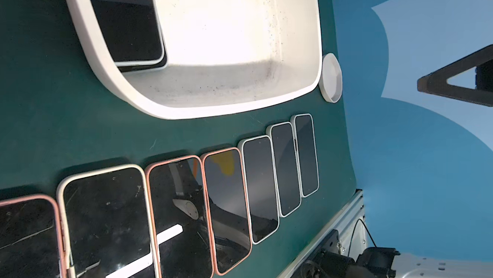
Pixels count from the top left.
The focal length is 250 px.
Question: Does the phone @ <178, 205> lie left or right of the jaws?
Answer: Aligning the TCP with the phone @ <178, 205> requires a shift to the left.

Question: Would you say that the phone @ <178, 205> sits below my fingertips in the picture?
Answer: No.

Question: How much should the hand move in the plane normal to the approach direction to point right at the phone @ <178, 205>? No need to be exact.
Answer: To center the phone @ <178, 205> on the tool axis, the gripper moves 6 centimeters left and 11 centimeters down.

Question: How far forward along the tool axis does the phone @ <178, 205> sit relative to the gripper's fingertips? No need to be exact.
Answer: Ignoring sideways offset, the phone @ <178, 205> is ahead of the fingertips along the gripper's axis by 15 centimeters.

